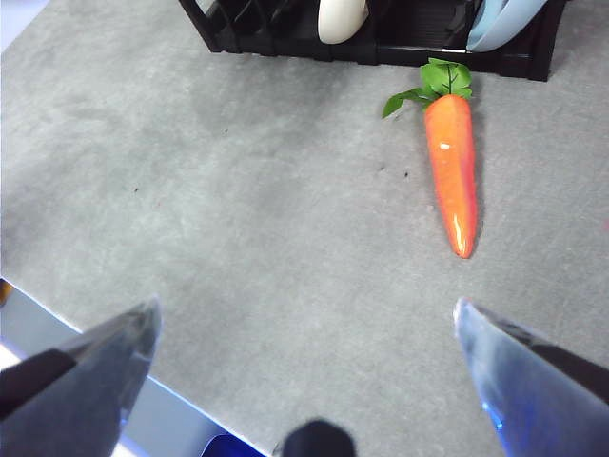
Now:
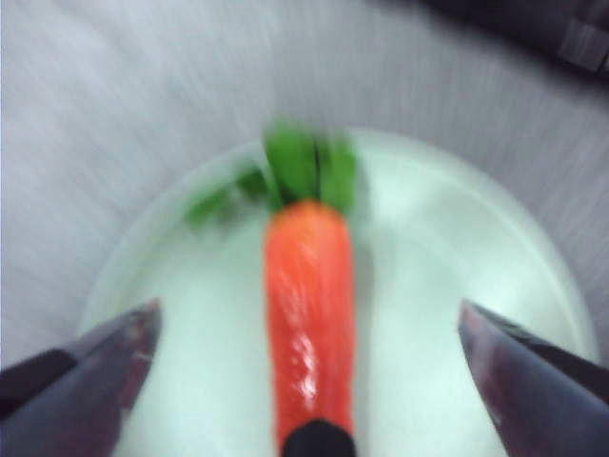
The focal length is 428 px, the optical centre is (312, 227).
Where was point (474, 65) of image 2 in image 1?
[282, 65]
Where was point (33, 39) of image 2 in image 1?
[58, 132]
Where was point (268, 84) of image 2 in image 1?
[189, 109]
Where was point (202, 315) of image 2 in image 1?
[187, 214]
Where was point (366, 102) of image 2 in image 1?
[238, 100]
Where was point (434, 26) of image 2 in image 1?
[261, 53]
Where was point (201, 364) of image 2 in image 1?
[192, 231]
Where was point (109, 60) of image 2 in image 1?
[105, 127]
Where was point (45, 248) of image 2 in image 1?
[105, 219]
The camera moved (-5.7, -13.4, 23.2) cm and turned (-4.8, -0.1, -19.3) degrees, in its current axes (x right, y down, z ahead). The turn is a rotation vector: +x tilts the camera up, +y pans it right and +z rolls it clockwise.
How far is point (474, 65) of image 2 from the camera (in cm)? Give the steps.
Match in image 1: (282, 65)
Lens distortion: small
Corrected for the turn = (282, 65) rotated by (4.8, 0.1, 19.3) degrees = (345, 22)
Disparity in x = 345 - 474 = -129 px
Pixels from centre = 345 - 312 = 33 px
Depth = (focal length × move right - pixels from centre × move ahead) / disparity = (428 × (-5.7) - 33 × 23.2) / (-129) = (-2439.6 - 765.6) / (-129) = -3205.2 / (-129) = 24.8 cm
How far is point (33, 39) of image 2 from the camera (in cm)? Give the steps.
Match in image 1: (58, 132)
Lens distortion: small
Corrected for the turn = (58, 132) rotated by (4.8, 0.1, 19.3) degrees = (104, 13)
Disparity in x = 104 - 33 = 71 px
Pixels from centre = 104 - 312 = -208 px
Depth = (focal length × move right - pixels from centre × move ahead) / disparity = (428 × (-5.7) - (-208) × 23.2) / 71 = (-2439.6 - (-4825.6)) / 71 = 2386 / 71 = 33.6 cm
